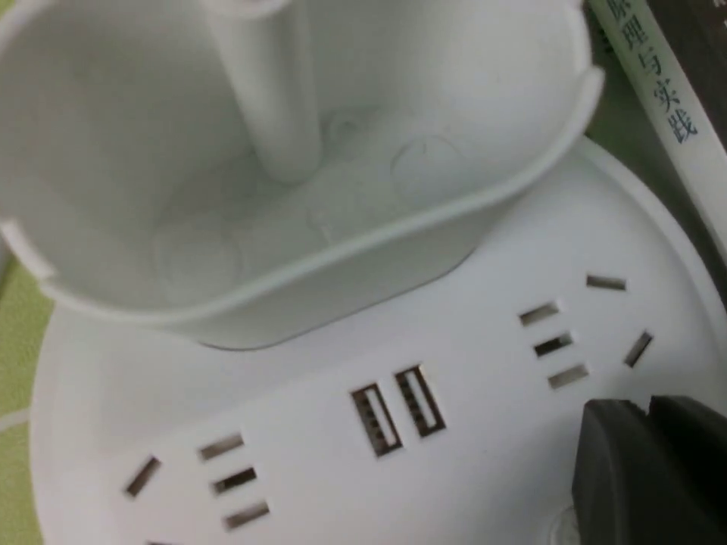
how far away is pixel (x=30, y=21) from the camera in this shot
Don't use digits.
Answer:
seven centimetres
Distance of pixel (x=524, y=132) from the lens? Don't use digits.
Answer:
ten centimetres
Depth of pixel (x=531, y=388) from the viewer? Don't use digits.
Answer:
twelve centimetres
